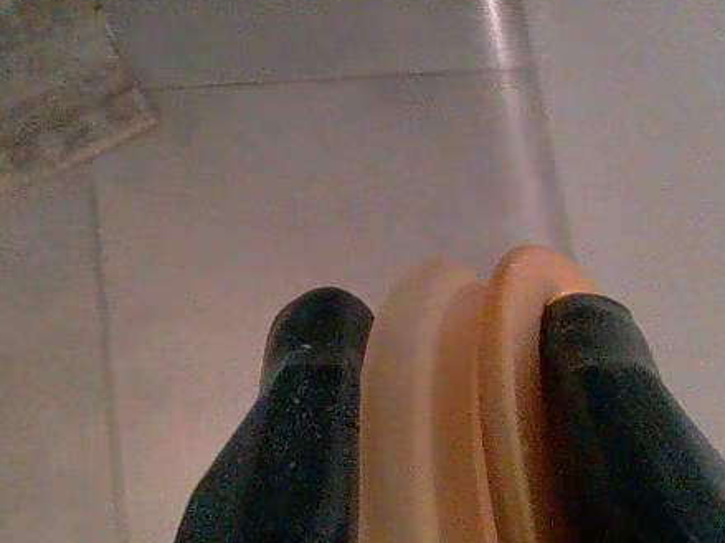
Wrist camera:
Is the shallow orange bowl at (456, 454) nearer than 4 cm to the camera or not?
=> No
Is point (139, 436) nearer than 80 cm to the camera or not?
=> Yes
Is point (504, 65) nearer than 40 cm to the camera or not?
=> No
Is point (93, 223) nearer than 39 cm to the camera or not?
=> No
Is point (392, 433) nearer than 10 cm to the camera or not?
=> Yes
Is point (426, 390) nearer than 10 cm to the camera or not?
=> Yes
